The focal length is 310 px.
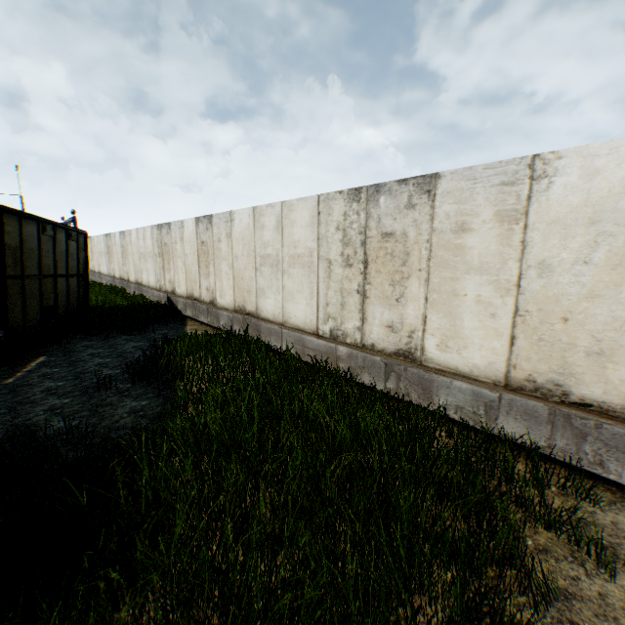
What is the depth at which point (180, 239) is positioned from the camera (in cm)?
1195

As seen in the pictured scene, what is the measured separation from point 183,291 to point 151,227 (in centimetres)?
418

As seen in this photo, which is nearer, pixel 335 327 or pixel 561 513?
pixel 561 513

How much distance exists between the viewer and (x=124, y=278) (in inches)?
757

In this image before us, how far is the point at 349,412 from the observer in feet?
14.3

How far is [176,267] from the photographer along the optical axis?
12.6 meters

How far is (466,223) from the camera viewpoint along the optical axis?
171 inches

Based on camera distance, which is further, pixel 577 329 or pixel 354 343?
pixel 354 343

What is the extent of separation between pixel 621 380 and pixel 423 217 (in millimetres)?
3075

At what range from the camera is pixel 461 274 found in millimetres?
4469

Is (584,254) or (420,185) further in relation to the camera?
(420,185)

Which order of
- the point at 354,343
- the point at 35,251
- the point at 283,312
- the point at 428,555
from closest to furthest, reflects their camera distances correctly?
the point at 428,555 < the point at 354,343 < the point at 283,312 < the point at 35,251

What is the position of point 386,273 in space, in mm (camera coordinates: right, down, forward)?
(1271, -665, 5387)

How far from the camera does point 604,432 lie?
11.5ft

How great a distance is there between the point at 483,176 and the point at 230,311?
753 centimetres

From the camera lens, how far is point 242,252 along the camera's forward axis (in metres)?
8.74

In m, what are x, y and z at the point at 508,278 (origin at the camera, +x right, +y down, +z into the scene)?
(2.53, -0.44, 4.04)

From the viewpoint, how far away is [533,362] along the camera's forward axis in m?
3.95

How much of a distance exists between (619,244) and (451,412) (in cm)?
292

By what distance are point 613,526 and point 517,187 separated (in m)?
3.78

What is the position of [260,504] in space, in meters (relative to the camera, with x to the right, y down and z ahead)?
(-0.47, 1.71, 2.79)

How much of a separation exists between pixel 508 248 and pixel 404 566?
12.0 feet

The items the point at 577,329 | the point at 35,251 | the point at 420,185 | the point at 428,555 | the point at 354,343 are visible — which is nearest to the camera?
the point at 428,555
